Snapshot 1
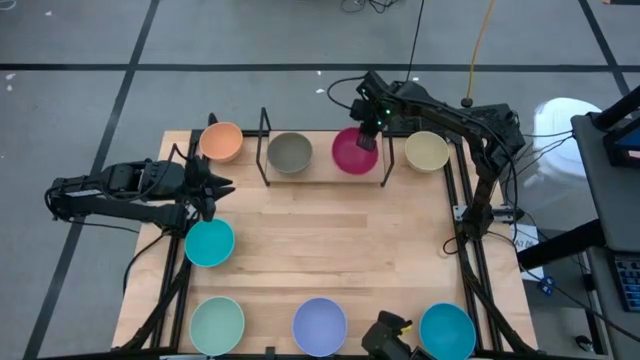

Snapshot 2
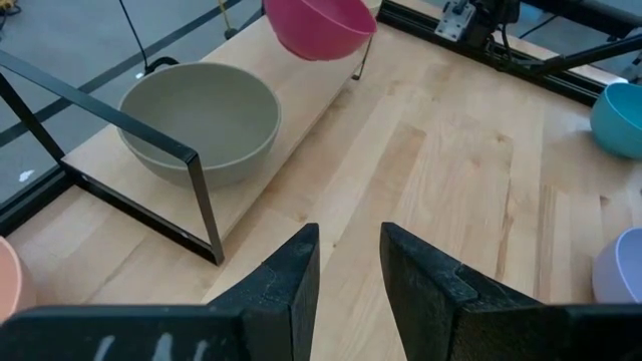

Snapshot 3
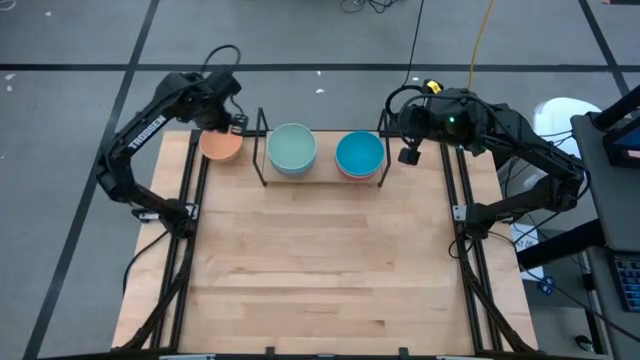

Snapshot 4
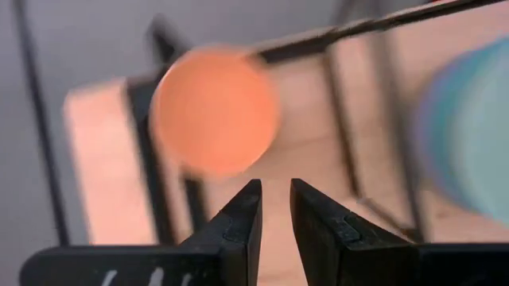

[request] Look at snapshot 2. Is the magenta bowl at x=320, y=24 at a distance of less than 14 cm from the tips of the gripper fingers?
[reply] nope
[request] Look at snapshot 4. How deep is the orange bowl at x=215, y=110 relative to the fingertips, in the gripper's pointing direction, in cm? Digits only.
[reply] 21.1
